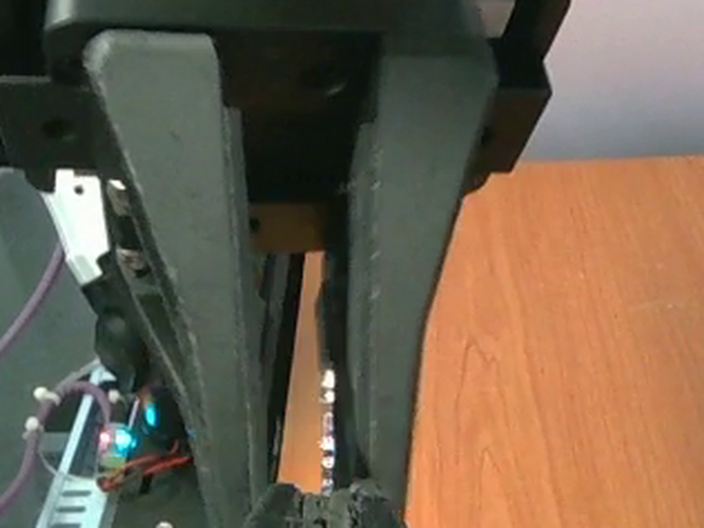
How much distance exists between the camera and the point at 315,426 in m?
0.54

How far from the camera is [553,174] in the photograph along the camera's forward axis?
0.70m

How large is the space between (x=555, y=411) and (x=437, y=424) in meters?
0.07

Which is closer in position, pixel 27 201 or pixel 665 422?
pixel 665 422

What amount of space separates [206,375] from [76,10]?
5.9cm

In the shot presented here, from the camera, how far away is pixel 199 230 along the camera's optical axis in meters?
0.12

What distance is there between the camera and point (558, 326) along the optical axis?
23.09 inches

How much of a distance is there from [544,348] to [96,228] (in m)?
0.30

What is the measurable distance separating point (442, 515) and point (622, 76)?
0.42 metres

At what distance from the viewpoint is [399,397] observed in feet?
0.42

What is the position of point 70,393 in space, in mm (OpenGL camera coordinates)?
(-187, -85, -577)

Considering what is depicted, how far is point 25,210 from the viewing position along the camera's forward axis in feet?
2.43

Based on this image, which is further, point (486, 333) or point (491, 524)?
point (486, 333)

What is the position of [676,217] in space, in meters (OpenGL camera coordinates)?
(0.241, 0.035, -0.655)

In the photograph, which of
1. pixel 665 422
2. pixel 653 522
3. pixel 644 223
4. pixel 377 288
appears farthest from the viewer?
pixel 644 223

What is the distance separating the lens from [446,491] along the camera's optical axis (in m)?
0.50

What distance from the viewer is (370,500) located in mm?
87

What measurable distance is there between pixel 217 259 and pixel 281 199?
0.05m

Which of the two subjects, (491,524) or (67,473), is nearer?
(491,524)

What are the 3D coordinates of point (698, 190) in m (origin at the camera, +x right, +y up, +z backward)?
(0.265, 0.057, -0.674)

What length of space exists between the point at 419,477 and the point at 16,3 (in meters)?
0.42

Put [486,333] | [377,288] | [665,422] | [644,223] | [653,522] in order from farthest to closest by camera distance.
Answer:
[644,223], [486,333], [665,422], [653,522], [377,288]

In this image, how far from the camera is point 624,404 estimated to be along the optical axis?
1.755ft
